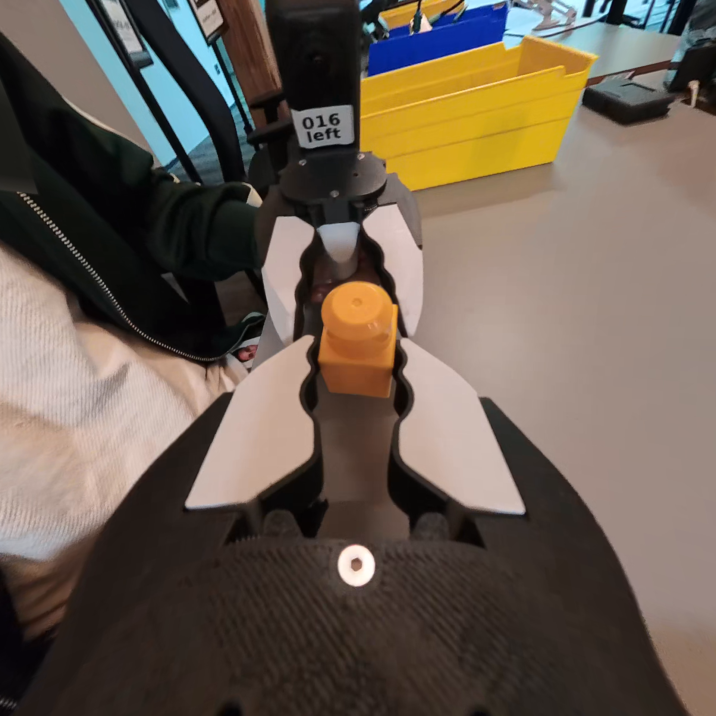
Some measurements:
How far away from the viewer does the grey table at x=542, y=348 sit in meters?
=> About 0.232 meters.
I'd like to know the distance between the blue bin at x=437, y=42 and the black case at x=627, y=97. In meters, please.
=> About 0.404 meters.
What's the depth of the blue bin at x=437, y=42 in this frame in meters?
=> About 0.626 meters.
What is the depth value of the spot at pixel x=262, y=154 in meters?
=> About 1.253 meters.
Which is at a greater distance from the camera, the block at x=356, y=364 or the black case at x=627, y=97?
=> The black case.
